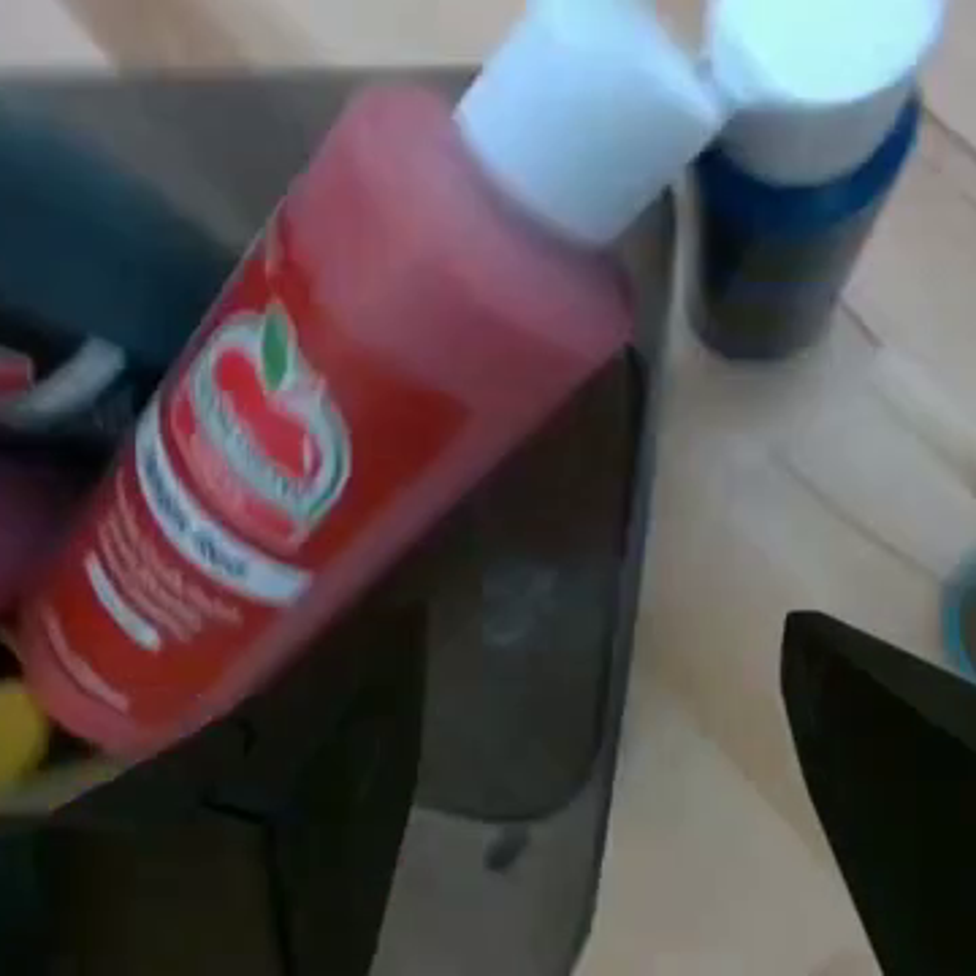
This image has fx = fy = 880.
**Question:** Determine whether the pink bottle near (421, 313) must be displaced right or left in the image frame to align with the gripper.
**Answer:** right

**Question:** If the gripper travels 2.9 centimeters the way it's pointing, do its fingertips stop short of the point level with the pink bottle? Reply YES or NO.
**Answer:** NO

